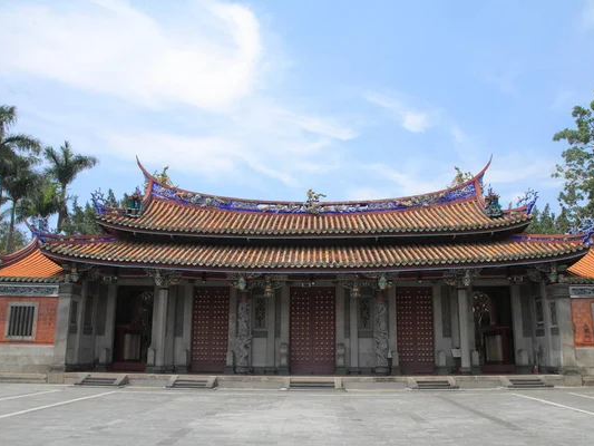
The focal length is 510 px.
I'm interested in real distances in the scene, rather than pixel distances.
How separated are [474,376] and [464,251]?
414 centimetres

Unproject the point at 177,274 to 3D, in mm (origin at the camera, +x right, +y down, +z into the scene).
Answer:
(-4018, 1749, 17441)

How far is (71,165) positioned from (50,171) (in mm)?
1478

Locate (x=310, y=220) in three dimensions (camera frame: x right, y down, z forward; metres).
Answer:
(0.55, -0.11, 20.81)

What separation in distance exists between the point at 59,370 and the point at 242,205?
9142 mm

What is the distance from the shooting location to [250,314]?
59.7 ft

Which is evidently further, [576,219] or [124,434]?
[576,219]

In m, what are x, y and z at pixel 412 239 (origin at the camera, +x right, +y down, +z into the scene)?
(4.25, 0.59, 18.75)

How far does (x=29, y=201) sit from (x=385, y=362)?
30384mm

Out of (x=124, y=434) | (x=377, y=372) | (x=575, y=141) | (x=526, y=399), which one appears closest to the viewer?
(x=124, y=434)

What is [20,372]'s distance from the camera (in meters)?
16.6

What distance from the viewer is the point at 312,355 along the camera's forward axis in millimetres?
18554

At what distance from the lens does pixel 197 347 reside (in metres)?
18.8

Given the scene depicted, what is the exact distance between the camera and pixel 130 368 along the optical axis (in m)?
18.7

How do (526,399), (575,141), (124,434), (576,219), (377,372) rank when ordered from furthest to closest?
(576,219)
(575,141)
(377,372)
(526,399)
(124,434)

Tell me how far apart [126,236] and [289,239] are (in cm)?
597

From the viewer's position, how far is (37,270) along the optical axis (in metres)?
18.1

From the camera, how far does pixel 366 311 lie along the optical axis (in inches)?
733

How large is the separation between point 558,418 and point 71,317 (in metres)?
14.4

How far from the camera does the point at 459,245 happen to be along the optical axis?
18215 mm

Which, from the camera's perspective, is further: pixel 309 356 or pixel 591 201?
pixel 591 201

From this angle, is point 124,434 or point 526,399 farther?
point 526,399

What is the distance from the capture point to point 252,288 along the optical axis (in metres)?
18.7
